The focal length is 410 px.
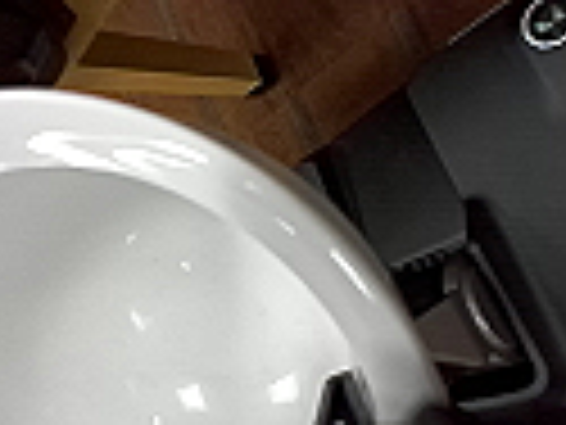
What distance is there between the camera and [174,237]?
0.167 meters

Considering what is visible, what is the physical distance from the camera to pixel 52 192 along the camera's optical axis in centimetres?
16.1

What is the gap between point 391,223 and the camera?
600mm

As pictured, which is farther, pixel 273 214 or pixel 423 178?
pixel 423 178

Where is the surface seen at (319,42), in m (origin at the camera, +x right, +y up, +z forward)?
(0.083, 0.385, 0.921)

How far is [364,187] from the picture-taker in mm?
638

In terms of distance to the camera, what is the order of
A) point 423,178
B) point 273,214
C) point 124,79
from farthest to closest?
point 124,79 → point 423,178 → point 273,214

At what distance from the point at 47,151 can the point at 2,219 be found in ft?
0.190

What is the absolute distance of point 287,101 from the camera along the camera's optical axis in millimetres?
1014

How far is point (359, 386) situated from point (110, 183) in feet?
0.379

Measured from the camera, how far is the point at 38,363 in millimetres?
169

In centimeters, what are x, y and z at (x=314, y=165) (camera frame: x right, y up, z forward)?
(5.3, 7.8, 66.5)

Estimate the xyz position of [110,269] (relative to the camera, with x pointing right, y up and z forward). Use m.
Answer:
(-0.068, -0.023, 0.170)

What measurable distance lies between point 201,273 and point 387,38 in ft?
2.582

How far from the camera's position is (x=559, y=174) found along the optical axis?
41.3cm

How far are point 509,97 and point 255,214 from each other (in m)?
0.441

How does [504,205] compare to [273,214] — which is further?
[504,205]

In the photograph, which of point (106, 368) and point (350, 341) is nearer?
point (350, 341)

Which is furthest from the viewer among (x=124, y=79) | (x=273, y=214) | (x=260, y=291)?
(x=124, y=79)

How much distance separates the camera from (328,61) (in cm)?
91.3

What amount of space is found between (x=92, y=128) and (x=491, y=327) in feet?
1.346

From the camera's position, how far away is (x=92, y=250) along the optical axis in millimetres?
170

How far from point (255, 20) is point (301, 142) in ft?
1.090
